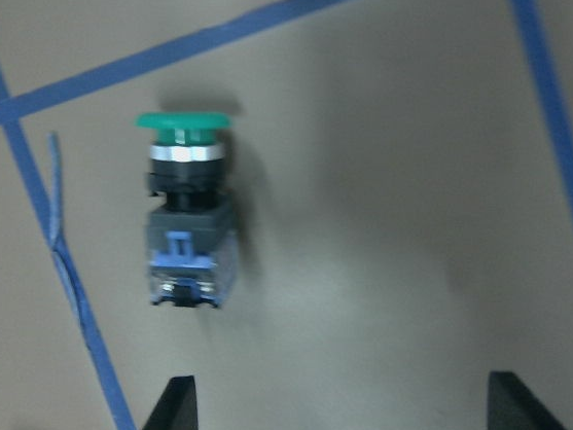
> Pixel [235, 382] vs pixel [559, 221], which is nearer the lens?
Pixel [559, 221].
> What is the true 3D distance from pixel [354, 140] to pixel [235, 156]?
~5.6 centimeters.
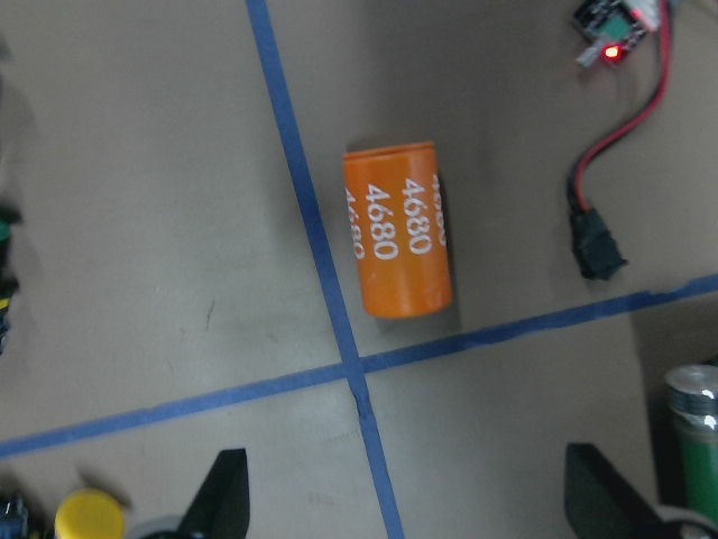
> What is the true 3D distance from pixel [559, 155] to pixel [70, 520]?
~34.6 centimeters.
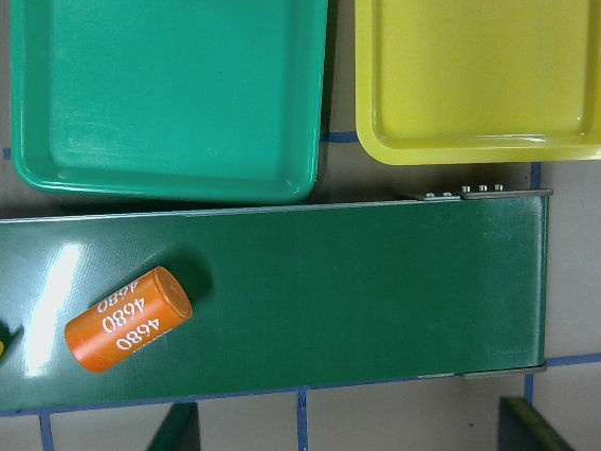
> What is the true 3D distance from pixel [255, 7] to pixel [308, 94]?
~9.0 centimeters.
